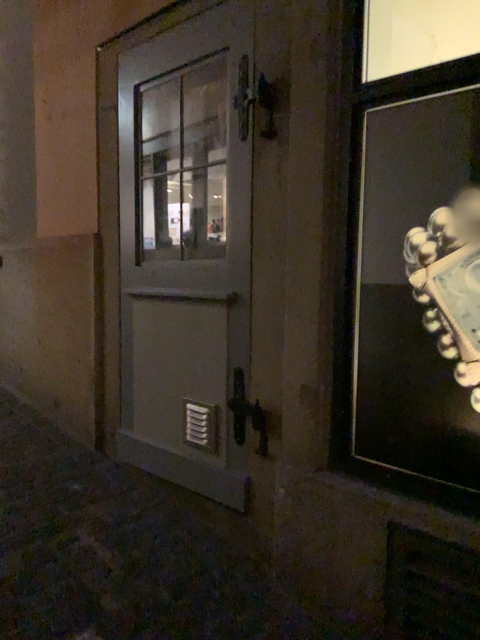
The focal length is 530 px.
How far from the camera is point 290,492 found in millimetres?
1793

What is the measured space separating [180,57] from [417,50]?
0.96 meters

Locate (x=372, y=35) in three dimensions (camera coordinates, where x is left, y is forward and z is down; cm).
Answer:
(-43, 172, -90)

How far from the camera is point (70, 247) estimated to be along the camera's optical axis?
2859 mm

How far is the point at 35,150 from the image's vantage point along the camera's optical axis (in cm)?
308

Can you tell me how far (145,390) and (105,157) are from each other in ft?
3.76

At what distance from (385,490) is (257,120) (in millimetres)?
1298

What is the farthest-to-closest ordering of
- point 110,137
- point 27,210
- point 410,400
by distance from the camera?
point 410,400, point 27,210, point 110,137

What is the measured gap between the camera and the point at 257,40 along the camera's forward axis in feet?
6.11

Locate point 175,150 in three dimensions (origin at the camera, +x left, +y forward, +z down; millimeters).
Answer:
(279, 2326, -712)

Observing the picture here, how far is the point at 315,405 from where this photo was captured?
175cm

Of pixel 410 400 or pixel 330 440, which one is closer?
pixel 330 440

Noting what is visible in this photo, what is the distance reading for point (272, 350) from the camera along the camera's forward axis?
74.6 inches

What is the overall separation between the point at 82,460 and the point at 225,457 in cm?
87

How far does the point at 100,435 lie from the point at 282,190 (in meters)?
1.61

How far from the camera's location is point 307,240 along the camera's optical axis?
1728 mm

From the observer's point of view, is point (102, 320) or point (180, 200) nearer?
point (180, 200)

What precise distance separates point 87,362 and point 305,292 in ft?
4.80

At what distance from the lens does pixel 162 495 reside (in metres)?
2.32

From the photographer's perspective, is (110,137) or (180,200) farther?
(110,137)

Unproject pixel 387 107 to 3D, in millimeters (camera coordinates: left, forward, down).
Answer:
(-451, 1618, -624)

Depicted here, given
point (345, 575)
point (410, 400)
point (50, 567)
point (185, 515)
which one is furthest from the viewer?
point (410, 400)

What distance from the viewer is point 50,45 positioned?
9.61 feet
